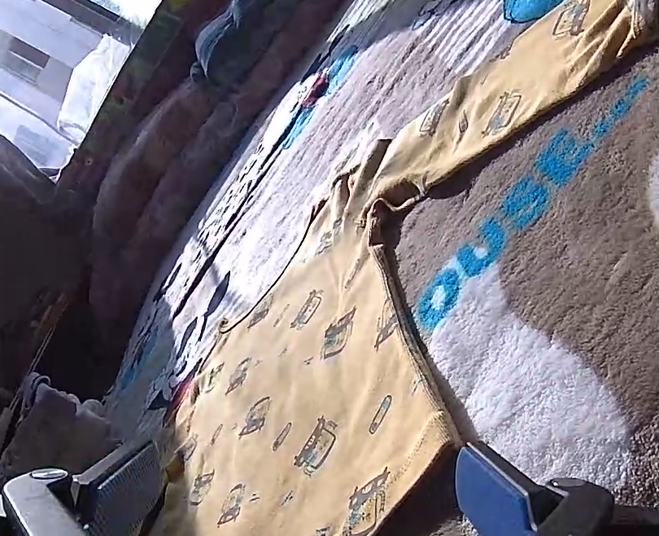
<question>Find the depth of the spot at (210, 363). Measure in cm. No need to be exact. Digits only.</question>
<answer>57</answer>
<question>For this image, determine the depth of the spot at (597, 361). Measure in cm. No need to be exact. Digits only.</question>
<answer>18</answer>
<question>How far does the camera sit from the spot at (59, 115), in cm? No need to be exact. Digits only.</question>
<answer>197</answer>
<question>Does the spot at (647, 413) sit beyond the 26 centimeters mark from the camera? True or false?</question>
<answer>False.</answer>
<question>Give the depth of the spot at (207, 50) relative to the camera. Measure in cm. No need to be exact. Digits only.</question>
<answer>146</answer>
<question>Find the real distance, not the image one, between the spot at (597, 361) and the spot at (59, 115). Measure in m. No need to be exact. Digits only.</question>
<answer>2.15</answer>
